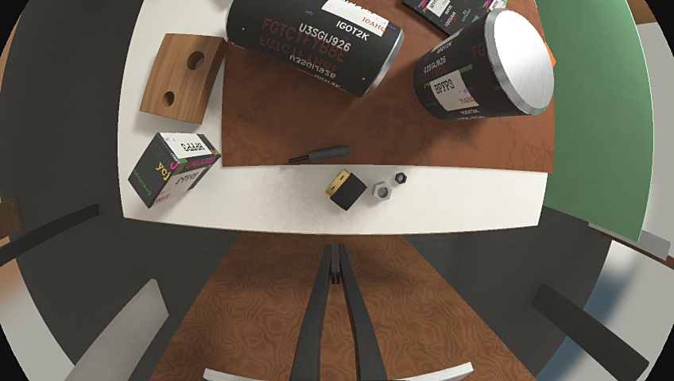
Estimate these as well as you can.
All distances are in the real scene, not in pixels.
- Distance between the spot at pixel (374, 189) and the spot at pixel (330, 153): 2 inches
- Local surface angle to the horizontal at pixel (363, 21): 13 degrees
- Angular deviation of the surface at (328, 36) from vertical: 64 degrees
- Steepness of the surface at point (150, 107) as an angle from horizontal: 0 degrees
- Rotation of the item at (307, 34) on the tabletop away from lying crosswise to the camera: 26 degrees
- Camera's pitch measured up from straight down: 14 degrees
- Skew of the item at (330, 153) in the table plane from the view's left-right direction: 11 degrees
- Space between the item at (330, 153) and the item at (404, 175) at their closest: 2 inches
